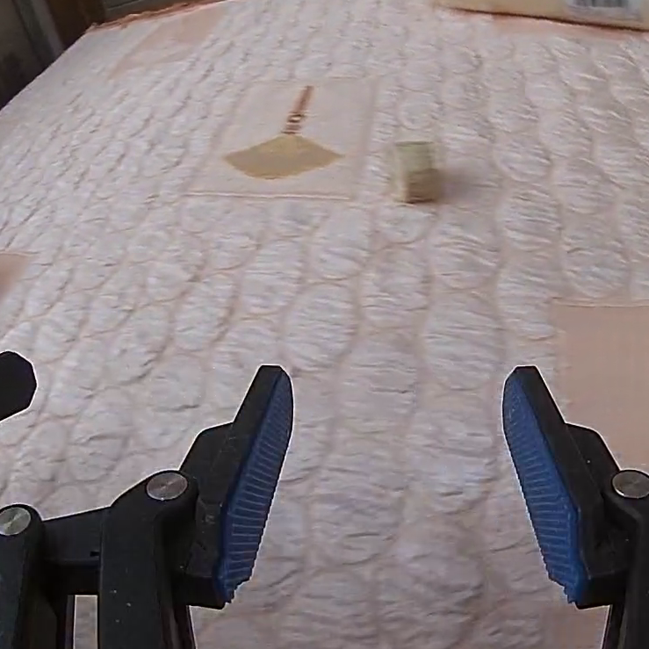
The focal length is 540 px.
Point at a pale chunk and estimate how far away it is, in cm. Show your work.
Position in the image: (415, 170)
Edges: (418, 141), (418, 203)
Size in pixels = 203 - 141 = 62 px
Physical size ≈ 2.9 cm
Depth = focal length * physical size / size in pixels = 540 * 2.9 / 62 = 25.3 cm
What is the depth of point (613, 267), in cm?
21.4
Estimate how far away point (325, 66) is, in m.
0.391
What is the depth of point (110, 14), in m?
0.774
